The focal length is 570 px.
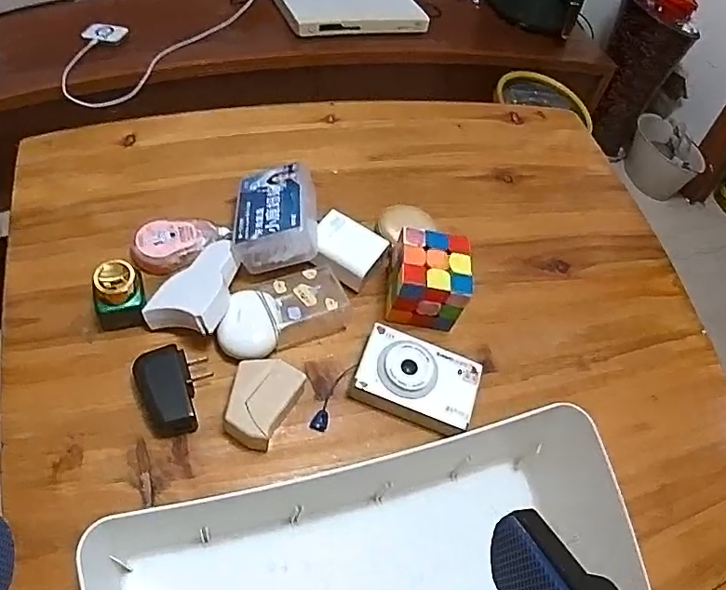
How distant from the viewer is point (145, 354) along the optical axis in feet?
1.204

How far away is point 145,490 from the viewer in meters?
0.337

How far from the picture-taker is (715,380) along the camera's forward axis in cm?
49.8

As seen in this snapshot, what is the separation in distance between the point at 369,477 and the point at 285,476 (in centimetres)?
6.5

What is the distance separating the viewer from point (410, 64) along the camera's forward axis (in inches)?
48.94

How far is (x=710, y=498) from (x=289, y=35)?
3.709 feet

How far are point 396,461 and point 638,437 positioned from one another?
248 mm

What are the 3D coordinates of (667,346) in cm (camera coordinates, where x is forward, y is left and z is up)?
(50.4, -30.2, -4.2)

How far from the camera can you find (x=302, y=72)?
116.4 cm

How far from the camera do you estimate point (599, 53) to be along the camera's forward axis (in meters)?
1.440

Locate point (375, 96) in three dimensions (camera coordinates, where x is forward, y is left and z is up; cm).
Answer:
(129.2, -4.3, 46.5)

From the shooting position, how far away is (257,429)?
0.354m

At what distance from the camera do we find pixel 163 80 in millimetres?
1044

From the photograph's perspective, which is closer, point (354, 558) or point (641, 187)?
point (354, 558)

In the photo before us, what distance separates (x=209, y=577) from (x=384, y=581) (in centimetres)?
11.3

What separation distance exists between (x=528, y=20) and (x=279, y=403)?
1377mm

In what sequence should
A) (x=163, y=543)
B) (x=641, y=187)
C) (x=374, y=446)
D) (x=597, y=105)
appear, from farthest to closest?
(x=641, y=187)
(x=597, y=105)
(x=374, y=446)
(x=163, y=543)

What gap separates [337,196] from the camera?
1.677 ft

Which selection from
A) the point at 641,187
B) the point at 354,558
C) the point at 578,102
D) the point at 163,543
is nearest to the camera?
the point at 163,543

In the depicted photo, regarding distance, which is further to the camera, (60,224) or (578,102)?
(578,102)

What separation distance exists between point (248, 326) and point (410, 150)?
27.4 cm

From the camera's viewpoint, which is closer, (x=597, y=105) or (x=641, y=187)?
(x=597, y=105)

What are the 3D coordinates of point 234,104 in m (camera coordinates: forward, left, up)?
(1.171, 0.264, 0.417)
